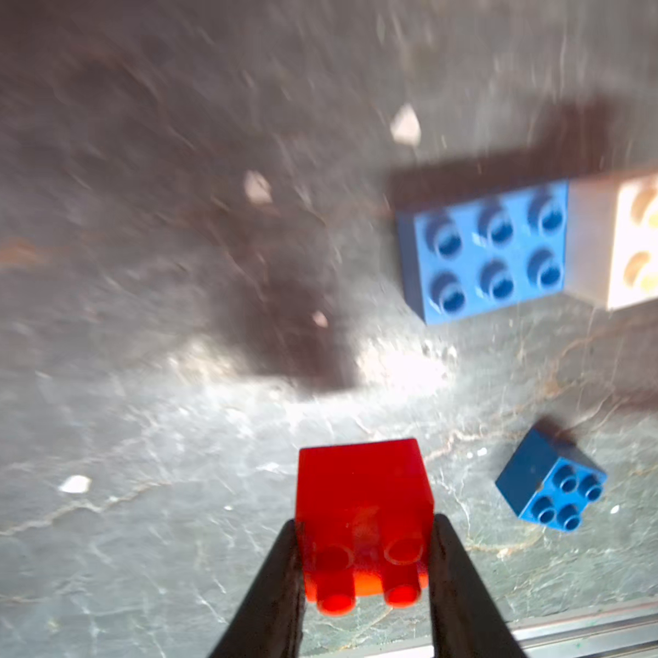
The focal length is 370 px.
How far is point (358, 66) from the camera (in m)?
0.105
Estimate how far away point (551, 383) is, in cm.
16.2
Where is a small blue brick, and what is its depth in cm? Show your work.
Location: (483, 252)
Edge pixels: (477, 199), (500, 308)
Size in pixels = √((500 - 477)² + (308 - 199)²) = 111 px
Physical size ≈ 3.1 cm
Distance from the camera = focal length × physical size / size in pixels = 370 × 3.1 / 111 = 10.3 cm
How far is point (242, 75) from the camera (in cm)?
10.0
